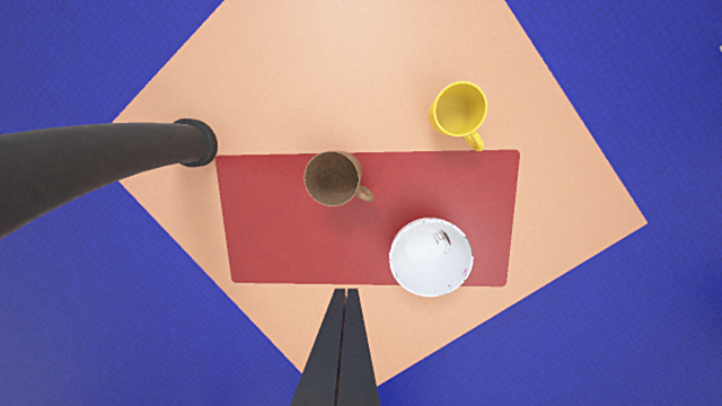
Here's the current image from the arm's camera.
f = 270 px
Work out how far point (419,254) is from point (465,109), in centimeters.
27.7cm
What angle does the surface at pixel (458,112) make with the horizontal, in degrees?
0 degrees
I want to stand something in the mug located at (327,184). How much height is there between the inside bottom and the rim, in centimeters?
9.7cm
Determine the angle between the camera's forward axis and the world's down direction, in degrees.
13 degrees
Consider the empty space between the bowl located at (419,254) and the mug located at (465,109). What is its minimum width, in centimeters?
12.7cm
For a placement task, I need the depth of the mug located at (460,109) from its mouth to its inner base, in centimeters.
6.6cm
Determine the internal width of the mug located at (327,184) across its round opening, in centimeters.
8.4cm
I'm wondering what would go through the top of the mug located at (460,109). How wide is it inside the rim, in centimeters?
7.4cm
